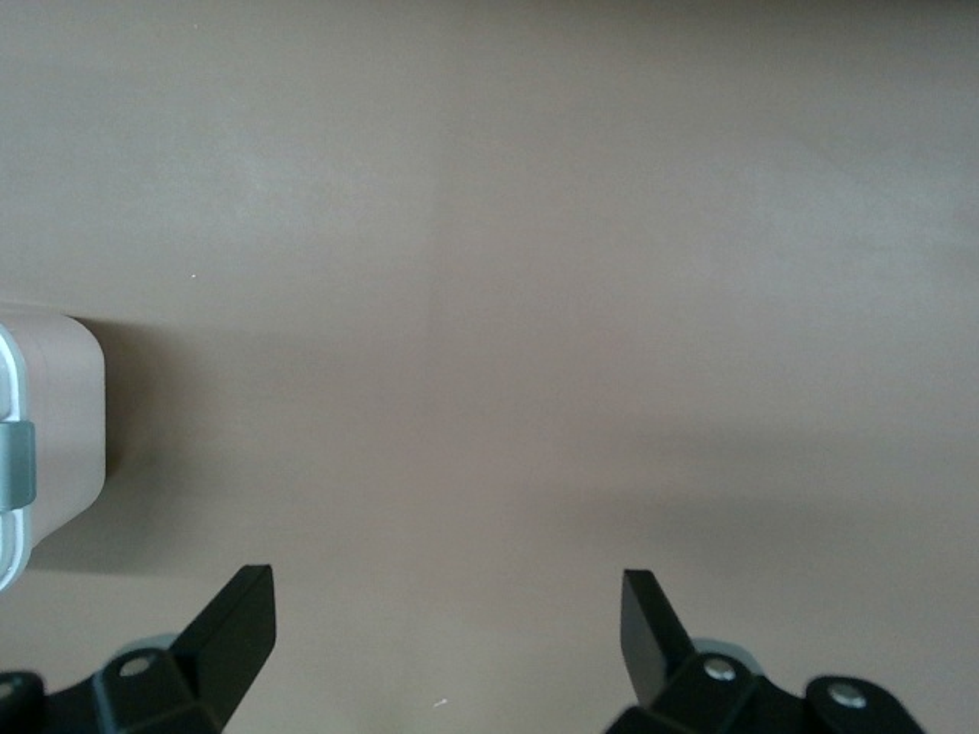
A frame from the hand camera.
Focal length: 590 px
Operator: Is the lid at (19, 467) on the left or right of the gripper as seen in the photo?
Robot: left
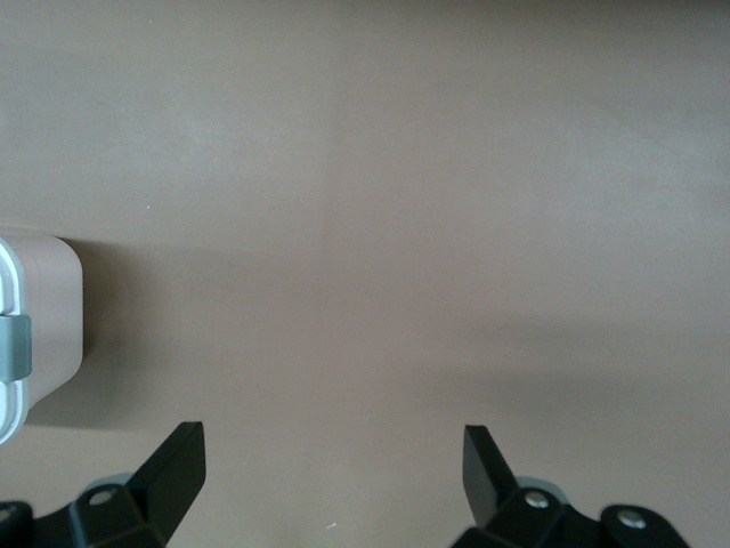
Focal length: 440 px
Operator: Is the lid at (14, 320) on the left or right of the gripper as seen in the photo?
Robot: left
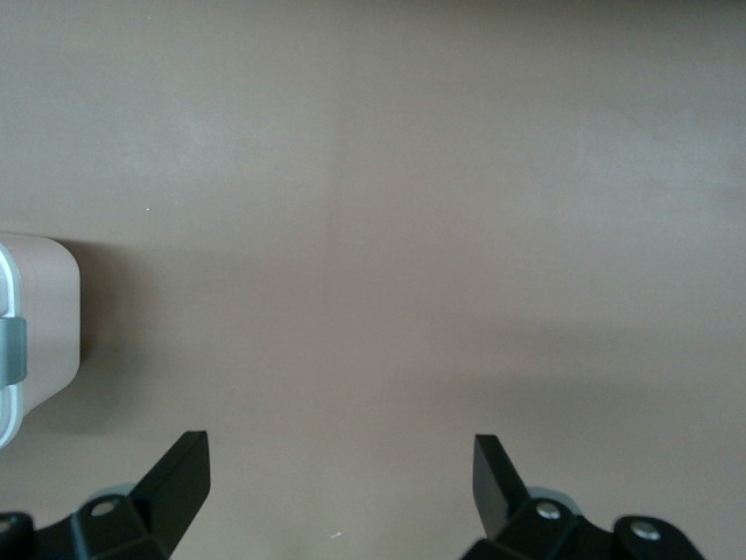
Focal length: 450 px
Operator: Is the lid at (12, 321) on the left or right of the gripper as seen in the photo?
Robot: left
